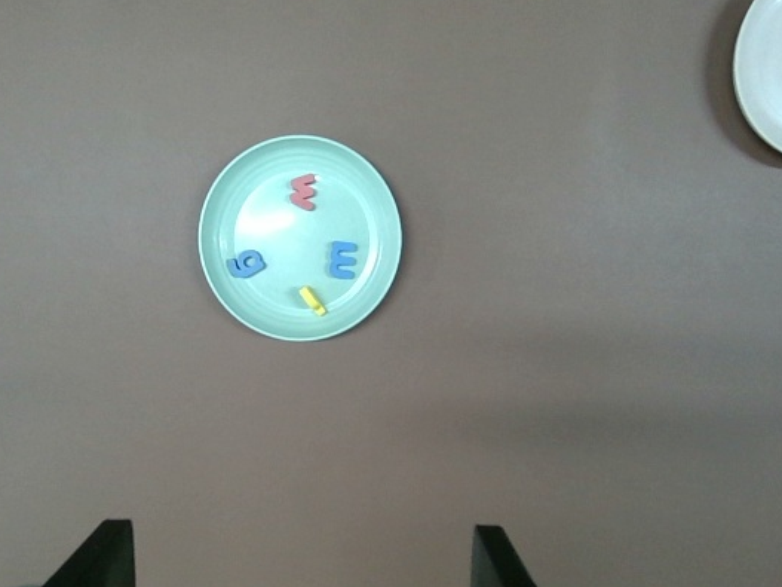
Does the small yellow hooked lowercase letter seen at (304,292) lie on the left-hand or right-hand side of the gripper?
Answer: left
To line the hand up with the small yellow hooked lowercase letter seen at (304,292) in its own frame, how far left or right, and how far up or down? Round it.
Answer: left: 3cm, up: 7cm
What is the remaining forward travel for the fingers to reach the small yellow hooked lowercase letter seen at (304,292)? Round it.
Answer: 42cm
